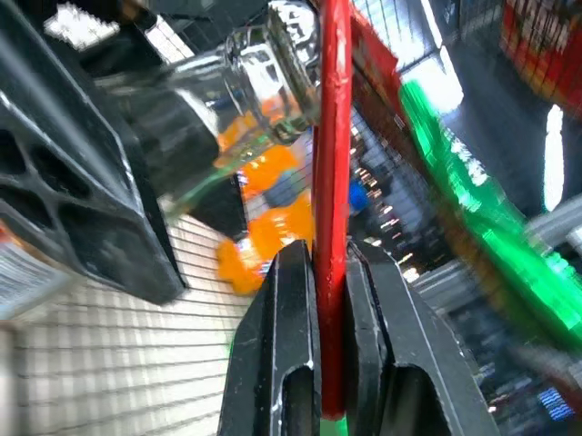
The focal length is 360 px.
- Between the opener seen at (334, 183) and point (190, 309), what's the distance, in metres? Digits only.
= 0.267
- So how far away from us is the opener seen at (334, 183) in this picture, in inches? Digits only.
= 2.6
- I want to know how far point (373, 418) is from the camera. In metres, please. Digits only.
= 0.062
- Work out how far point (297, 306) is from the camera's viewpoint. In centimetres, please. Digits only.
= 6.8
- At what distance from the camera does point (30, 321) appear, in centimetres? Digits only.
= 17.4
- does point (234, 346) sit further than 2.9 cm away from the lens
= Yes.
